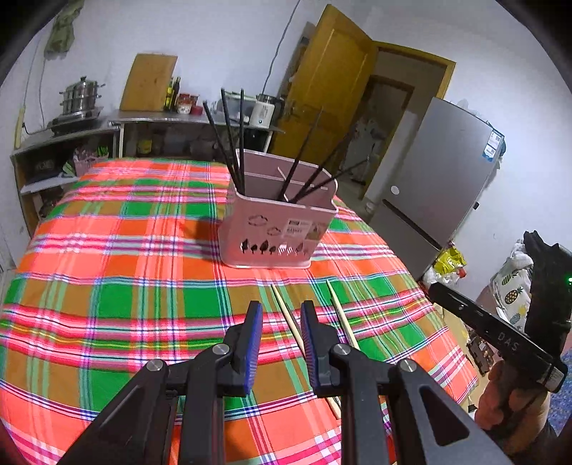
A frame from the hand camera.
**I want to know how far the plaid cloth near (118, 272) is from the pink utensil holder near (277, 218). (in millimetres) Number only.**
220

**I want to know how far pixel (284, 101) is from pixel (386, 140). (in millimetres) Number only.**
2116

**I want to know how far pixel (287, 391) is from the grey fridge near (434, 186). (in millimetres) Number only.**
1254

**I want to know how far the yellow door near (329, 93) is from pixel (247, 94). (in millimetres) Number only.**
702

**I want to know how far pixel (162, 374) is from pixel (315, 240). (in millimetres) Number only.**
288

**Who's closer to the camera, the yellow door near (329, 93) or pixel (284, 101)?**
pixel (284, 101)

